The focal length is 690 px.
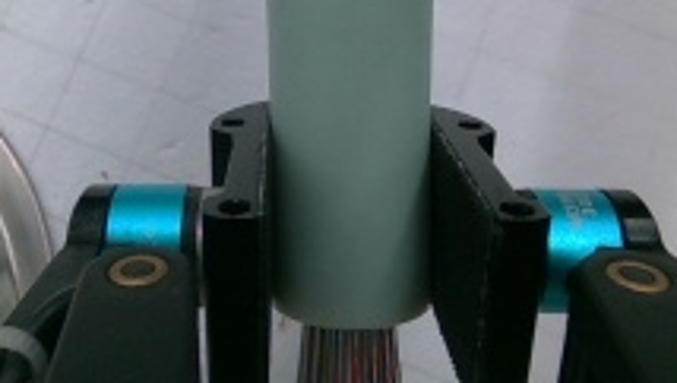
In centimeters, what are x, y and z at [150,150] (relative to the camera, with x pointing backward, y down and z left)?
(-16.9, -1.0, 4.7)

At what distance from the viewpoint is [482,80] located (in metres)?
0.175

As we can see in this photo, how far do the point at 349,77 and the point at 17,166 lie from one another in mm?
114

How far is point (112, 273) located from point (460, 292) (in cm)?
4.2

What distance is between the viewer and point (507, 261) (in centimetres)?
7.7

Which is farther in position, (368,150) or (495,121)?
(495,121)

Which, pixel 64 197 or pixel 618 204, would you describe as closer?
pixel 618 204

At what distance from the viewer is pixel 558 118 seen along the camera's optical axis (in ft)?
0.572

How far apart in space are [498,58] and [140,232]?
0.121 metres

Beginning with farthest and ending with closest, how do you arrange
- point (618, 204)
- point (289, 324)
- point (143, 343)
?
point (289, 324)
point (618, 204)
point (143, 343)

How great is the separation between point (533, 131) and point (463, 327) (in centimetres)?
9.8

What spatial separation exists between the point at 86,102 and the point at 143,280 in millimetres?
115

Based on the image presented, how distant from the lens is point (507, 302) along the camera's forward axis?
7.9 cm

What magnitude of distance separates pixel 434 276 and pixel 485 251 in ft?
0.068

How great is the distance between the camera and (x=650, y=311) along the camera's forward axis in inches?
2.64

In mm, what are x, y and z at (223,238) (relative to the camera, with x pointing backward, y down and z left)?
(-76, 5, 13)

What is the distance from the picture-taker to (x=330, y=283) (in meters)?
0.094

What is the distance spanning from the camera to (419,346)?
166 mm

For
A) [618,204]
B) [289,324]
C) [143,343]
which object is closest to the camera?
[143,343]

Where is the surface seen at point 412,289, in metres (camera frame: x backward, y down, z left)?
(-0.097, 0.013, -0.010)

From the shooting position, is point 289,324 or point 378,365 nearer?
point 378,365

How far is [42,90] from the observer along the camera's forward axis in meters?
0.170

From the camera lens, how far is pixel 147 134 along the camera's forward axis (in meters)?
0.170
